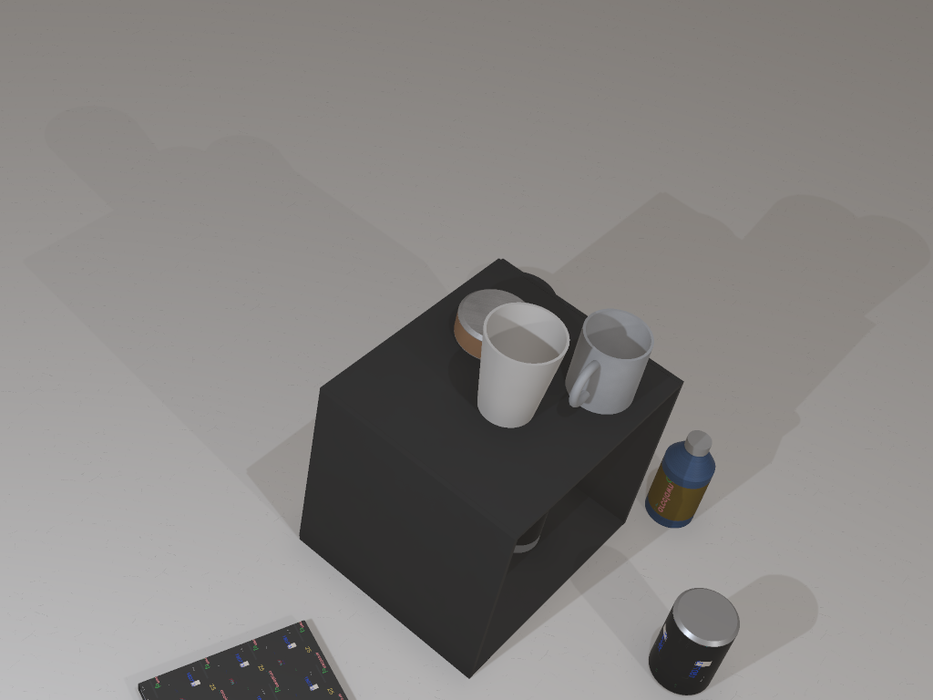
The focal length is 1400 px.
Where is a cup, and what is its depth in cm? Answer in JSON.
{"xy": [511, 379], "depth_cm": 137.9}
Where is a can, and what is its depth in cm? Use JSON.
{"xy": [693, 641], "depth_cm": 148.5}
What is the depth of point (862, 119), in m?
2.418
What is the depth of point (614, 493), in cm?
169.3
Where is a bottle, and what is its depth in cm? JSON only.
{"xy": [681, 481], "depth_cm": 166.2}
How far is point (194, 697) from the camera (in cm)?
144.4
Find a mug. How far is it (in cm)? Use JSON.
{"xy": [605, 374], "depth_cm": 143.7}
